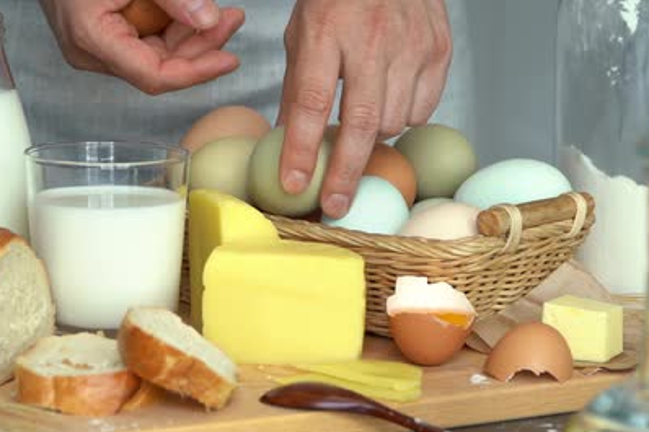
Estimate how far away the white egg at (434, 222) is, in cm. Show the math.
Endpoints: (402, 226), (477, 232)
Real size ~ 3.7 cm
Apparent size = sqrt((477 - 402)**2 + (232 - 226)**2) = 75 px
Focal length ~ 2420 px
Depth = focal length * real size / apparent size = 2420 * 3.7 / 75 = 119.4 cm
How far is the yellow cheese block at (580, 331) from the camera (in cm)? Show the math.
Endpoints: (541, 320), (623, 320)
Real size ~ 3.9 cm
Apparent size = 623 - 541 = 82 px
Depth = focal length * real size / apparent size = 2420 * 3.9 / 82 = 115.1 cm
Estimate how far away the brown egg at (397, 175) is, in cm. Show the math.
Endpoints: (369, 156), (417, 192)
Real size ~ 3.1 cm
Apparent size = sqrt((417 - 369)**2 + (192 - 156)**2) = 60 px
Depth = focal length * real size / apparent size = 2420 * 3.1 / 60 = 125.0 cm
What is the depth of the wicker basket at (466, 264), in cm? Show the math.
Endpoints: (183, 256), (573, 256)
Real size ~ 19.0 cm
Apparent size = 573 - 183 = 390 px
Depth = focal length * real size / apparent size = 2420 * 19.0 / 390 = 117.9 cm
